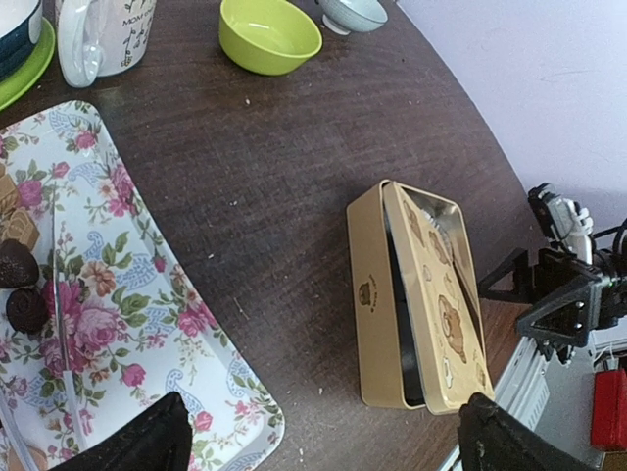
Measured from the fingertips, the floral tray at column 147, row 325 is 14.9 centimetres away.
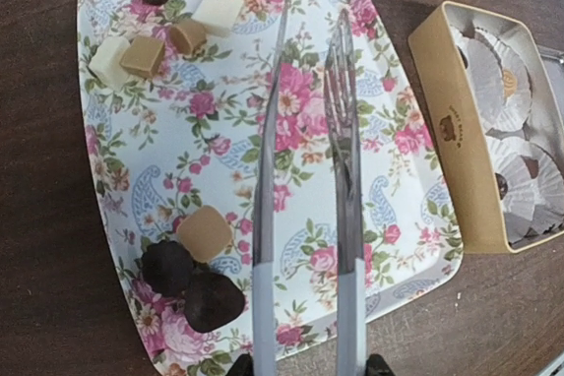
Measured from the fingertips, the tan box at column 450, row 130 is 19.4 centimetres away.
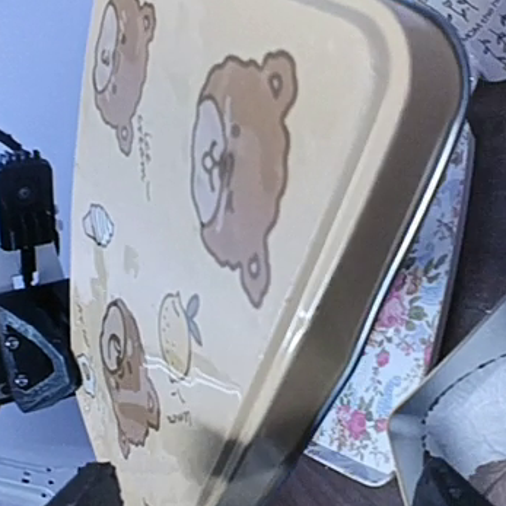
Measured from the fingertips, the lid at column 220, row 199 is 6.0 centimetres away.
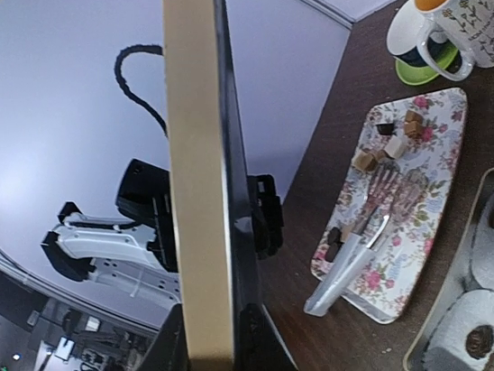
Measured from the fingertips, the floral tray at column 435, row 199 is 32.3 centimetres away.
